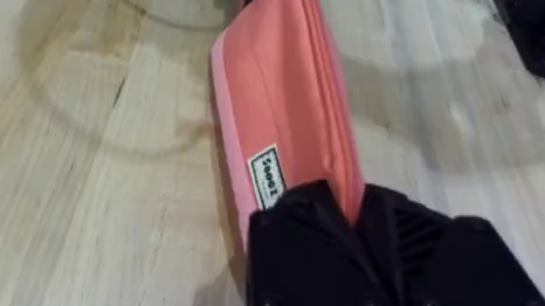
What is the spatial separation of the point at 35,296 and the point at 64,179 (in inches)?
2.79

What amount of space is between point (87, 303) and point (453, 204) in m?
0.258

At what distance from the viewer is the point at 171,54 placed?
33.7 cm

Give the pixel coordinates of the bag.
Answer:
(277, 99)

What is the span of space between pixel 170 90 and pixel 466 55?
30.8 cm

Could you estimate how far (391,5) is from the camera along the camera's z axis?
18.50 inches

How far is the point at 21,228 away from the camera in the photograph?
225 millimetres

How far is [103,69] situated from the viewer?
0.308 meters

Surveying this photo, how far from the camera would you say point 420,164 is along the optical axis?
340 mm

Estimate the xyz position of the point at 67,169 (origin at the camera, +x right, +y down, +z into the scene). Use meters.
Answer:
(-0.126, 0.010, 0.253)

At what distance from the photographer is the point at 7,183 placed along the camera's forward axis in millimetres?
237

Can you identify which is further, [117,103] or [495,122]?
[495,122]

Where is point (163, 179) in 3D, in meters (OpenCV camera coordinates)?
(-0.070, 0.017, 0.268)

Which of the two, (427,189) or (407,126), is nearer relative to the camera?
(427,189)

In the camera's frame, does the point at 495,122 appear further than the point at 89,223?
Yes

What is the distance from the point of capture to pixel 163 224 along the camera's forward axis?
0.250 meters

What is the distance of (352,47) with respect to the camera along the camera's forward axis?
407 mm

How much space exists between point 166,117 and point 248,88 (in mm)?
80
